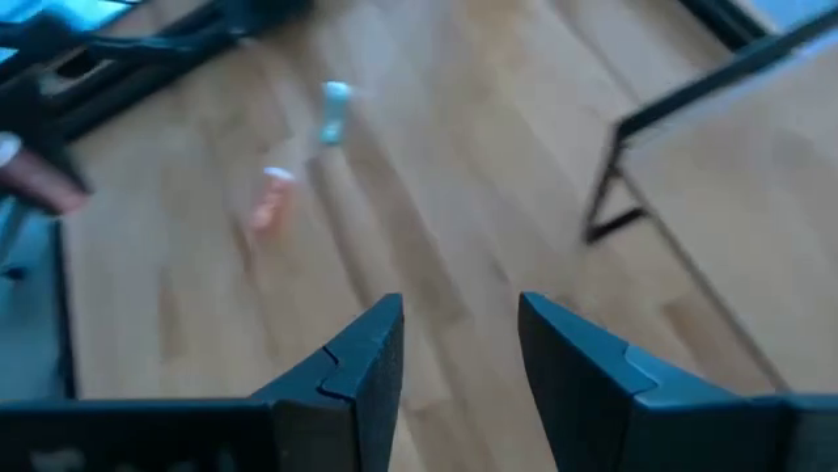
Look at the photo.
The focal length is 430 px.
Best lateral move for the gripper to line up with the white cap @ (13, 151): left.
Relative to the red-pink bottle @ (30, 176), the white cap @ (13, 151) is, in the camera's directions, 6 millimeters to the left, 16 millimeters up and 5 millimeters back.
